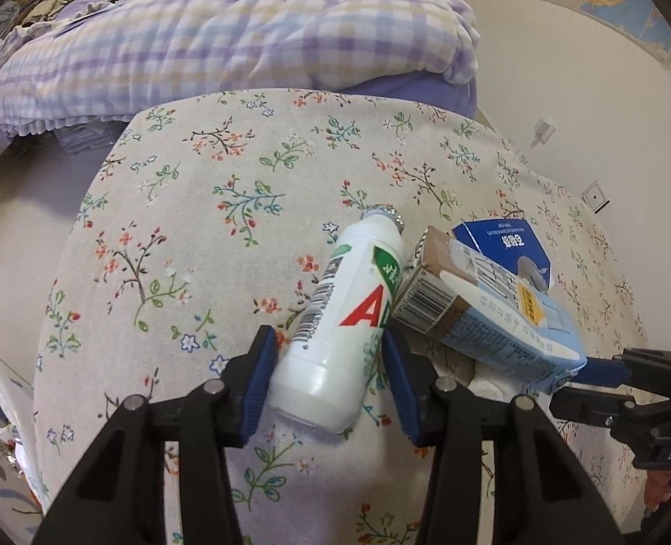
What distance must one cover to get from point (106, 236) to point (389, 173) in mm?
212

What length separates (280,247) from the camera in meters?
0.154

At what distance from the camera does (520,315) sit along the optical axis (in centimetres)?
11.5

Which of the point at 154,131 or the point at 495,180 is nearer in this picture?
the point at 154,131

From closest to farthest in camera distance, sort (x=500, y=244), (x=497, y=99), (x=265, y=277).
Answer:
(x=265, y=277) → (x=500, y=244) → (x=497, y=99)

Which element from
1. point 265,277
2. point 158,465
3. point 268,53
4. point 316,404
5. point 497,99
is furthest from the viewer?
point 497,99

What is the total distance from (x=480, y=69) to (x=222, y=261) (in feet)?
6.037

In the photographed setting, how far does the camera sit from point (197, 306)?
126 millimetres

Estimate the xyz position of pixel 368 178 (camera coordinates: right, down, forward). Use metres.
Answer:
(0.025, -0.070, 0.199)

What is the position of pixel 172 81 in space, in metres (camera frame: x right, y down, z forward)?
(-0.208, -0.243, 0.247)

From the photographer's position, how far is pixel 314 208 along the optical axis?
0.173 meters

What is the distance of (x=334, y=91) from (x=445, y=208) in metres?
0.200

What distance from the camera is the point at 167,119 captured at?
192 mm

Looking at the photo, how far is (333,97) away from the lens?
216 mm

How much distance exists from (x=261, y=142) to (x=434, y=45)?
22.3 centimetres

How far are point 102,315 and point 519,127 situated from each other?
4.610 feet

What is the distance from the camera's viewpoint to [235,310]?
0.130 metres

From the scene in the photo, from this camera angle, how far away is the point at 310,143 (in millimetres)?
203

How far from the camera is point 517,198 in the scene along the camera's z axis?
24.5 cm

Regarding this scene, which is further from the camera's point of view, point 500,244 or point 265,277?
point 500,244

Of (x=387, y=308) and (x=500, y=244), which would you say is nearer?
(x=387, y=308)

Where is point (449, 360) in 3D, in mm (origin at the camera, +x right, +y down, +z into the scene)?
(66, 51, 146)

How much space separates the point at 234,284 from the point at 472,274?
0.117 m
